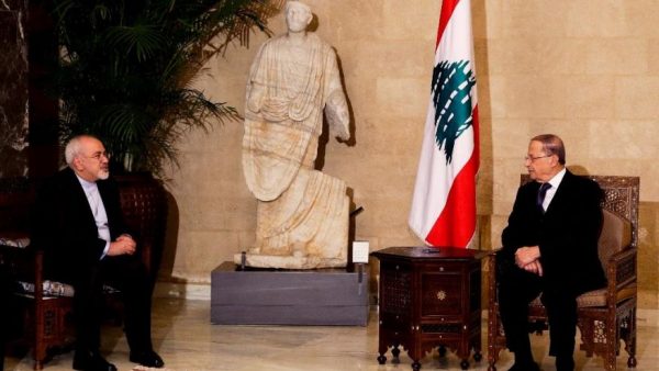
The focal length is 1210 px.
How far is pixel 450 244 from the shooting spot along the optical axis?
26.6 feet

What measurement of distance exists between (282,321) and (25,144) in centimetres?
232

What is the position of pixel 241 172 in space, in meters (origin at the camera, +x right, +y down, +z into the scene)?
(-0.69, -0.10, 9.35)

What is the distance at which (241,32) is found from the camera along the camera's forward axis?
925 cm

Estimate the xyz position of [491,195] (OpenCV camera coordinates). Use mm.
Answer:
(1194, 77, 8898)

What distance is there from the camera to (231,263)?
8.70 meters

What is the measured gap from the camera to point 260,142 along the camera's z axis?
846cm

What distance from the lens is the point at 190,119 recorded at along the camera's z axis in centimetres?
936

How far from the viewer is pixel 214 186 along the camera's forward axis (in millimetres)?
9391

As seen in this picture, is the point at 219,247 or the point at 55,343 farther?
the point at 219,247

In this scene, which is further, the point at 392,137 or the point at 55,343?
the point at 392,137

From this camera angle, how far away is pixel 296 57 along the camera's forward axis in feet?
27.8

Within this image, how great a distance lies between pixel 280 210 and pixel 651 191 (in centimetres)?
265

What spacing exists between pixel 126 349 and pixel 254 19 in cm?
277

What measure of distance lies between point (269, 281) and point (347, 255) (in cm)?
66

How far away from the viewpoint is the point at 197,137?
9375mm

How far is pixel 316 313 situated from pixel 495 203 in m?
1.65

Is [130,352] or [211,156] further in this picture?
[211,156]

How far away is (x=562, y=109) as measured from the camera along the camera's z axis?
8727 millimetres

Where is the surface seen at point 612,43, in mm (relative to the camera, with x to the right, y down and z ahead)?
(2017, -1015, 8609)

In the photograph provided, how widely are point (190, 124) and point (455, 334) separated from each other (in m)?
3.42
